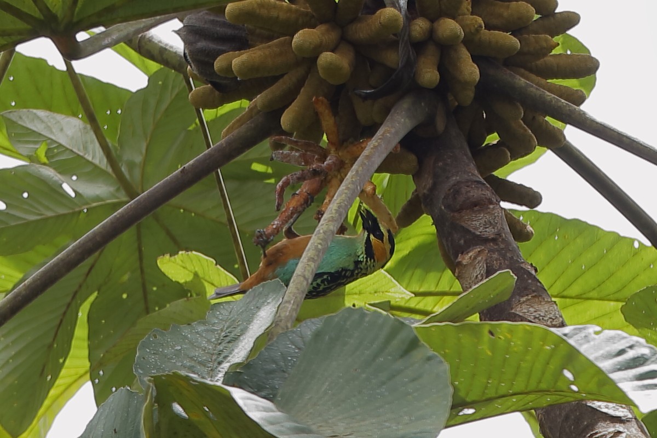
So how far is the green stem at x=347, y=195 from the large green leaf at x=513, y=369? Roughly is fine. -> About 160 millimeters
